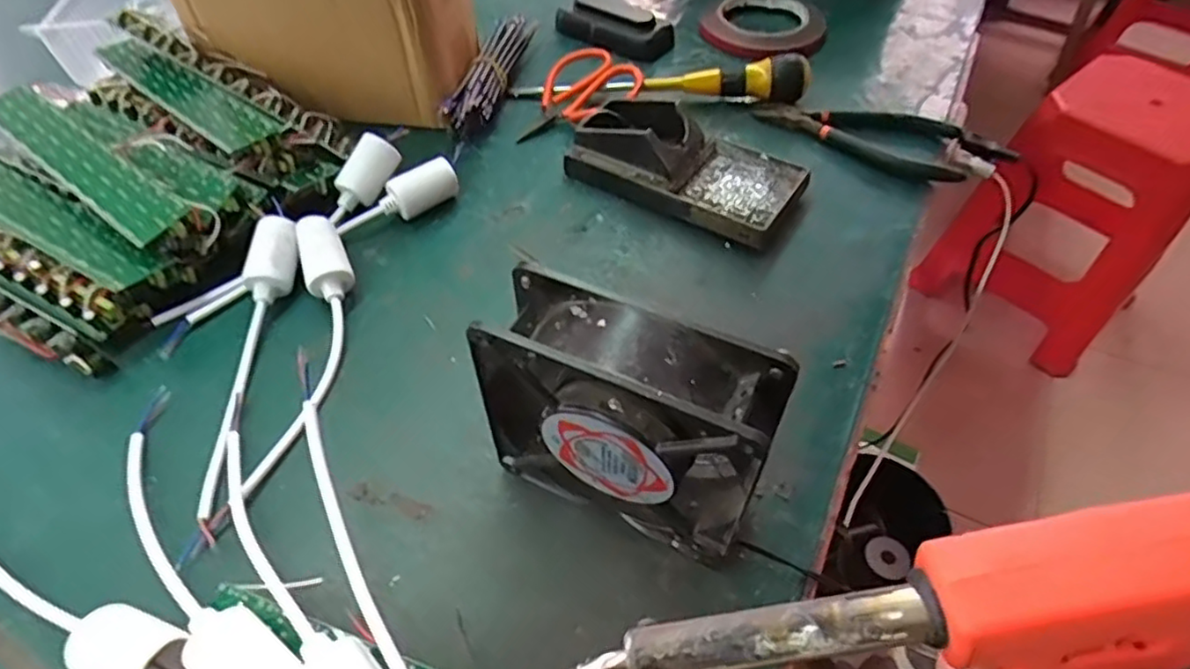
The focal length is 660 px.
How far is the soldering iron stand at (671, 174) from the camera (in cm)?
46.3
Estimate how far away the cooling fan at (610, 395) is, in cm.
28.6
